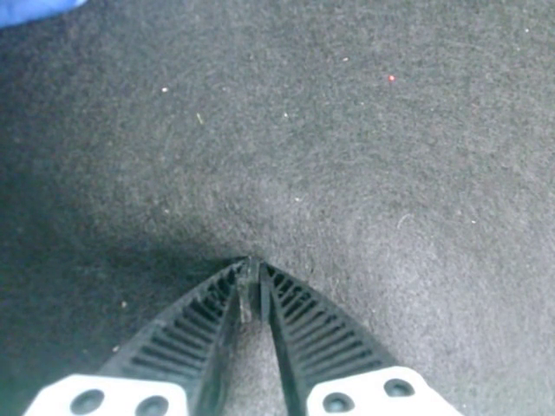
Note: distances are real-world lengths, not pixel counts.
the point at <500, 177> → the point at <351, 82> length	67 millimeters
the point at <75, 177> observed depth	133 millimeters
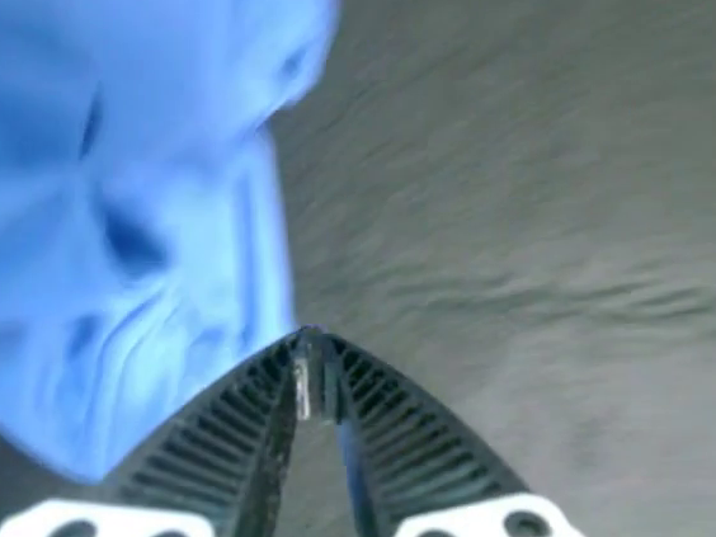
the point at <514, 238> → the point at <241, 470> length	147 millimeters
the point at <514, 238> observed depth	210 millimeters
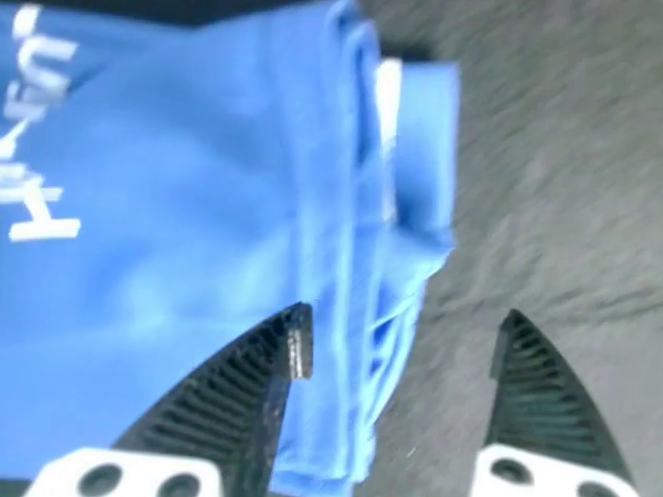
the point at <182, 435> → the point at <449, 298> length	118 millimeters
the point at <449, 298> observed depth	179 millimeters
